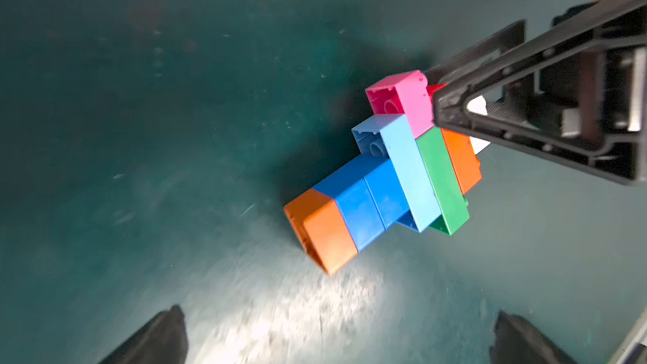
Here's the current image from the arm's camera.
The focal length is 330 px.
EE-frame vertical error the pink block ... 3.2 centimetres up.
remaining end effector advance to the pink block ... 11.3 centimetres.
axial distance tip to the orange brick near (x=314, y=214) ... 6.8 centimetres.
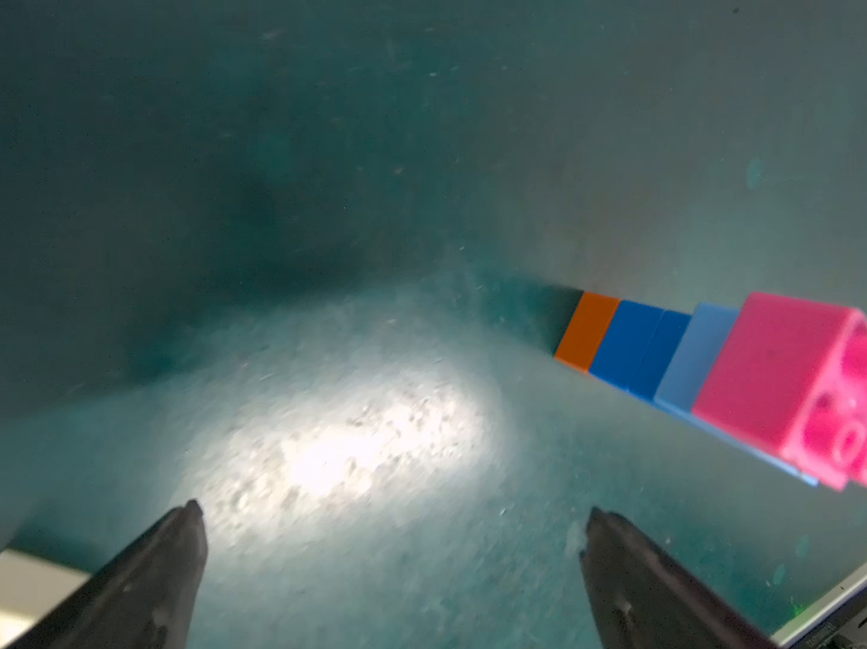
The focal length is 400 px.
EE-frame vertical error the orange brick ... 1.3 centimetres up.
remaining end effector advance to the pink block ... 0.6 centimetres.
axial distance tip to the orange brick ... 8.6 centimetres.
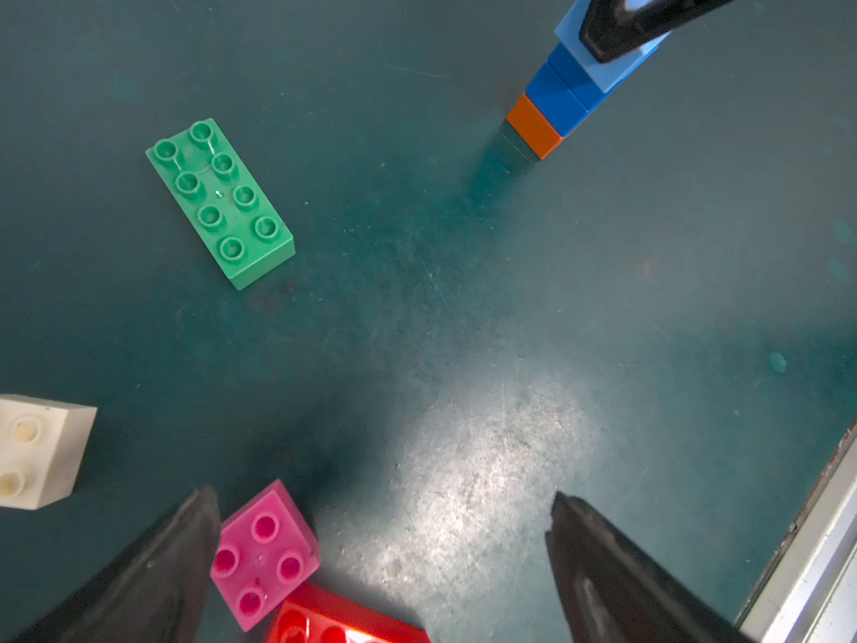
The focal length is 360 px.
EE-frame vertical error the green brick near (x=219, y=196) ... 6.1 centimetres up.
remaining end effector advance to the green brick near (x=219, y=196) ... 9.3 centimetres.
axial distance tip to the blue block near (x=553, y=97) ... 14.2 centimetres.
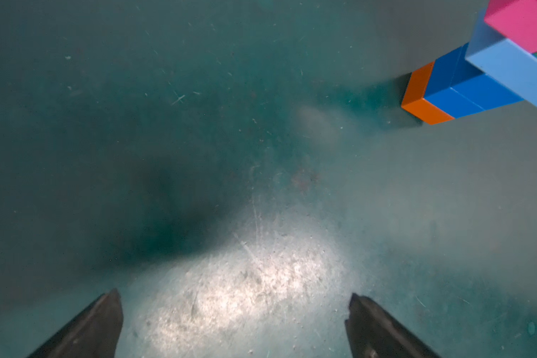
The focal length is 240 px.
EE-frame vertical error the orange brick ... 5.1 centimetres up.
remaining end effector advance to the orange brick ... 12.1 centimetres.
